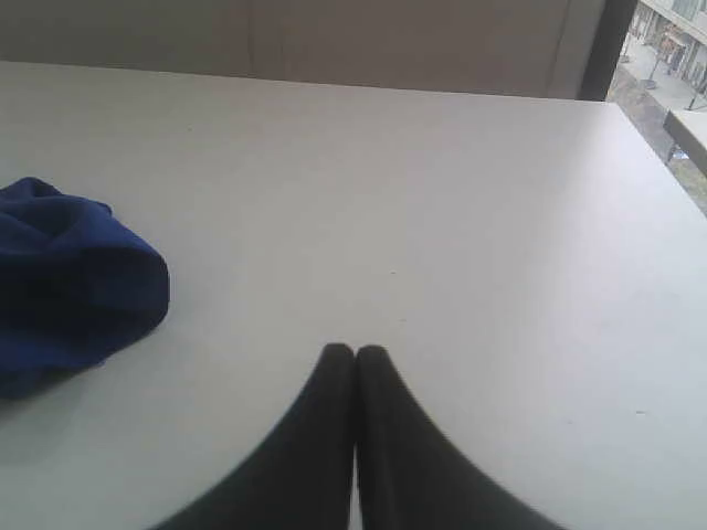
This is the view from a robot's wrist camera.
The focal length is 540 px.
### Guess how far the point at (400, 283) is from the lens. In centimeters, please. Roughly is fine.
39 cm.

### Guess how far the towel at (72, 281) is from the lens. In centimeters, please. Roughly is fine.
32 cm.

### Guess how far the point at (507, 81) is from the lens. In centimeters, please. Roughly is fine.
107 cm.

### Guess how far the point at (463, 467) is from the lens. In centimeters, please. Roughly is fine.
7 cm.

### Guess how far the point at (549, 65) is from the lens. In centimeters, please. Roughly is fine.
107 cm.

